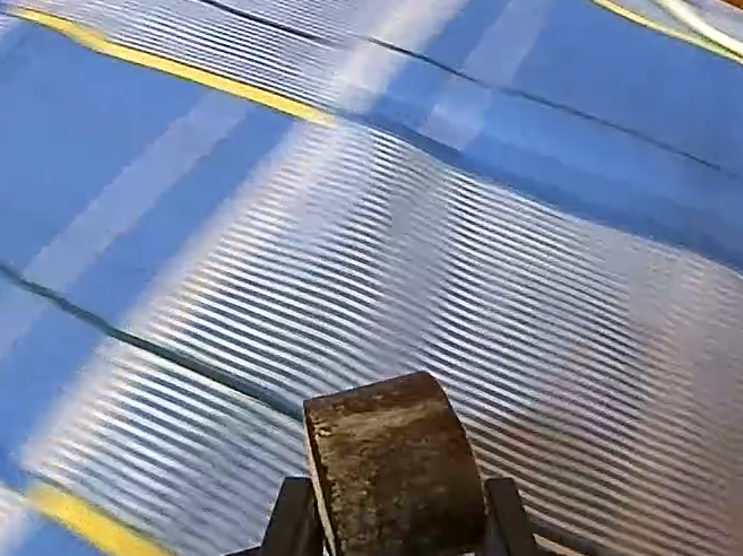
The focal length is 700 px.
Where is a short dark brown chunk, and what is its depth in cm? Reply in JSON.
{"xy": [396, 485], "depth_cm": 10.3}
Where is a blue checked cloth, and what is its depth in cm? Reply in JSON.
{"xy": [526, 259], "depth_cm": 20.3}
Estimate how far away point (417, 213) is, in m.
0.21
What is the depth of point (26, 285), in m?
0.18
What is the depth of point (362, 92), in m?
0.25
